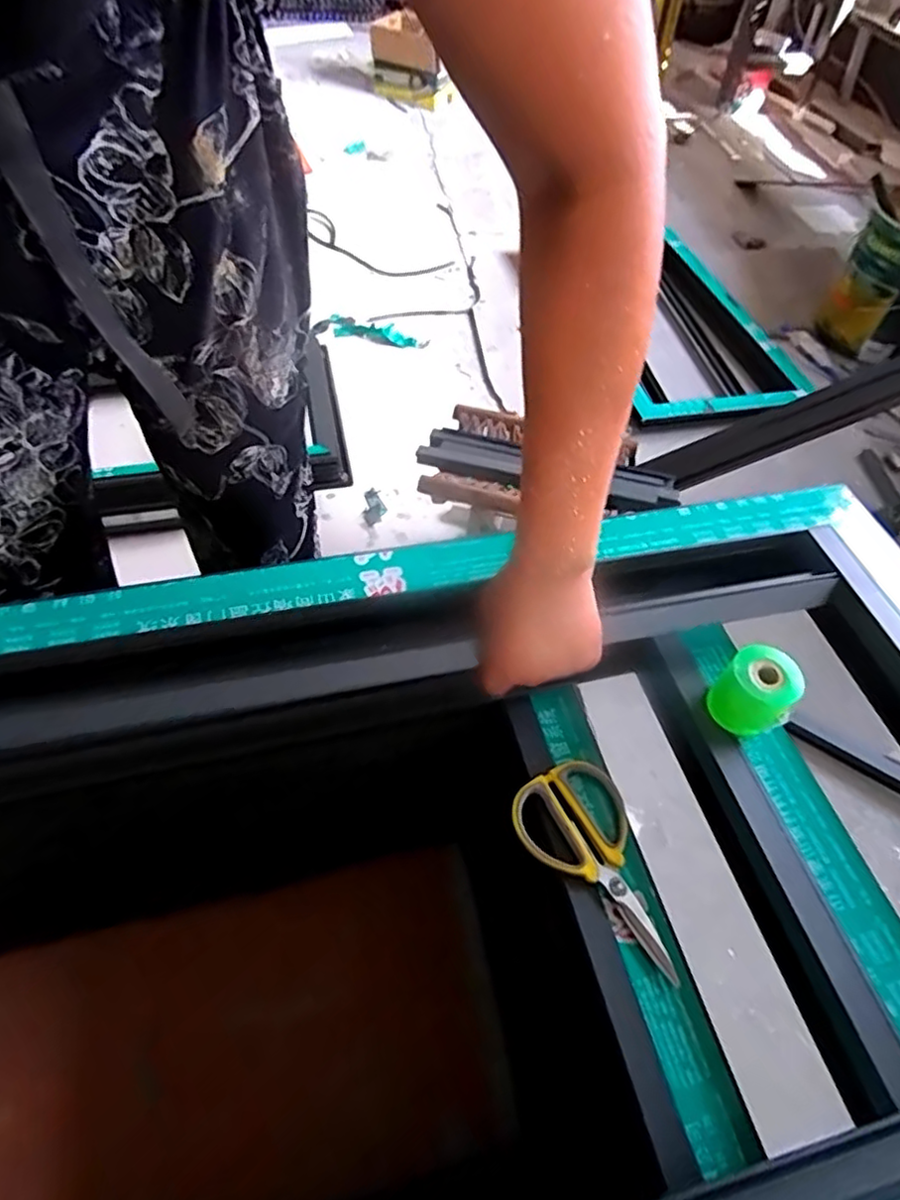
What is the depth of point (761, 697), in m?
0.465
